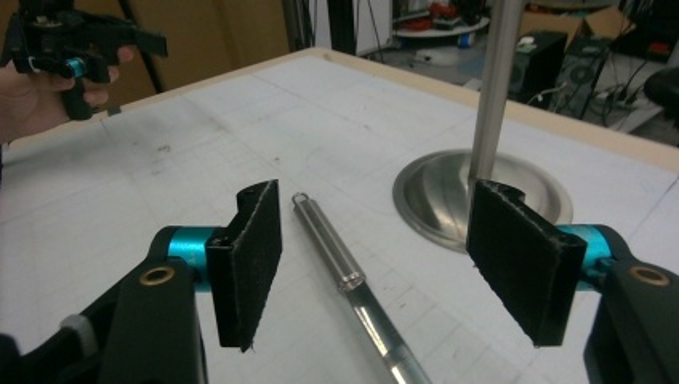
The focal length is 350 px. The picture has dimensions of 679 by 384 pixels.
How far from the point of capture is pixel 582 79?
1443mm

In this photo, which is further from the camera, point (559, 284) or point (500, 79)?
point (500, 79)

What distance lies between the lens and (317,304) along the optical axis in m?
0.235

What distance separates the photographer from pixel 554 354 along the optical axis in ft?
0.637

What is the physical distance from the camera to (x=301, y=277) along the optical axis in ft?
0.836

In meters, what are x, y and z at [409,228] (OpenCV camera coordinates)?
(0.057, 0.030, 0.286)

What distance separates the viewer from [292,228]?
299 mm

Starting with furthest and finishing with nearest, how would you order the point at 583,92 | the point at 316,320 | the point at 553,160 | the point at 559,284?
the point at 583,92, the point at 553,160, the point at 316,320, the point at 559,284

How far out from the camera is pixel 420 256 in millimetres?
260

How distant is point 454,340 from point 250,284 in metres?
0.173

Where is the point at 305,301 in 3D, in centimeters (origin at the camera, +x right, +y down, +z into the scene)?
(-2.3, 7.5, 23.8)

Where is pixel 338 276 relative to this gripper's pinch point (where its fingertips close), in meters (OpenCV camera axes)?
(-0.009, 0.049, 0.118)

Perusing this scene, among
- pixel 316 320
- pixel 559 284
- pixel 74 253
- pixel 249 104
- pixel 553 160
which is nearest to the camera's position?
pixel 559 284

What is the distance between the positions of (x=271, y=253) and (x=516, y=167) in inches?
11.85

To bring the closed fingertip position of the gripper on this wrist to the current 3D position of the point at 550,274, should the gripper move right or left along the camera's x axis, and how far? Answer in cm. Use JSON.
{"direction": "right", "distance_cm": 3.2}

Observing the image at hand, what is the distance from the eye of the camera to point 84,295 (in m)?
0.261

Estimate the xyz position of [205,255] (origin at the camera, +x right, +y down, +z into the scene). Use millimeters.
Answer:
(-26, 12, 67)

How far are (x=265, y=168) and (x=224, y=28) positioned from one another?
1735 millimetres

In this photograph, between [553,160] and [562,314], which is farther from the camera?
[553,160]

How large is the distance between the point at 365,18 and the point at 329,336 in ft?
8.695

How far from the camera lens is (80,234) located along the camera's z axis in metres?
0.318

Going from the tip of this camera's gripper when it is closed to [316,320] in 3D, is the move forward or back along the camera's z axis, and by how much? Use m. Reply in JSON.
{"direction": "forward", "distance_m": 0.113}

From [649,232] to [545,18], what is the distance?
93.51 inches

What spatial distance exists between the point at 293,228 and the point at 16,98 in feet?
1.067

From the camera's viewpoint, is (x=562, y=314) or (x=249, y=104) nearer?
(x=562, y=314)

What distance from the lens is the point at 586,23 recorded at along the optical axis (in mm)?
1967

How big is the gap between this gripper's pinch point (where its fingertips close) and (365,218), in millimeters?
187
